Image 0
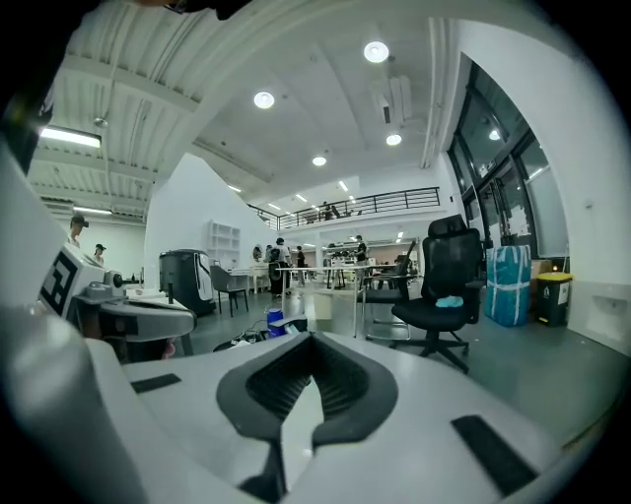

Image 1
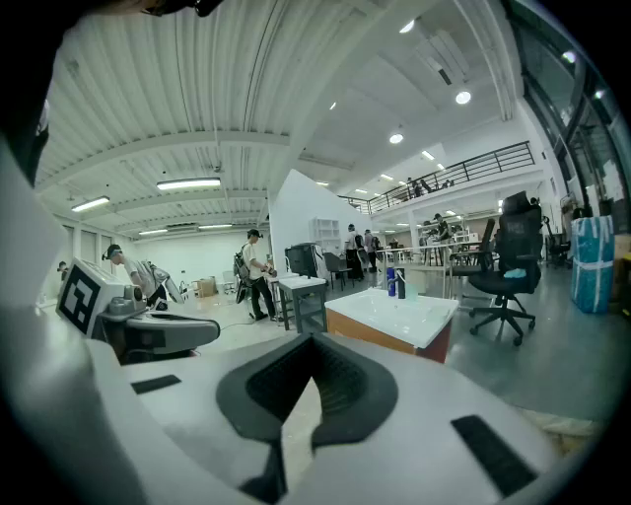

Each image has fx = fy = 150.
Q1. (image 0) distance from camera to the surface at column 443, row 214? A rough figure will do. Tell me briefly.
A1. It's about 401 cm away.

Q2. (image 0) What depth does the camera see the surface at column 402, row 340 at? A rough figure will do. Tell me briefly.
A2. Maybe 104 cm.

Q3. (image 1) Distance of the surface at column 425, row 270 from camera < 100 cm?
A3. no

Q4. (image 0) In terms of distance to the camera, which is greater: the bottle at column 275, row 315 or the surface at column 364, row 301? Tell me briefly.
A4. Probably the surface at column 364, row 301.

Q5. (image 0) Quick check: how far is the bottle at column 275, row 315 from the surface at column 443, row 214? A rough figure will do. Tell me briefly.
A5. 593 cm

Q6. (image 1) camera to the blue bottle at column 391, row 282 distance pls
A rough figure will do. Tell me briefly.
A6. The camera is 81 cm from the blue bottle at column 391, row 282.

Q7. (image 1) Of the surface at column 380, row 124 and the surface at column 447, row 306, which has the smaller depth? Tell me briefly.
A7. It looks like the surface at column 447, row 306 is nearer.

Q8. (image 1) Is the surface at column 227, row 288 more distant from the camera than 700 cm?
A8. no

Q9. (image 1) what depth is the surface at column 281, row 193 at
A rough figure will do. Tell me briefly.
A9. The surface at column 281, row 193 sits about 344 cm away.

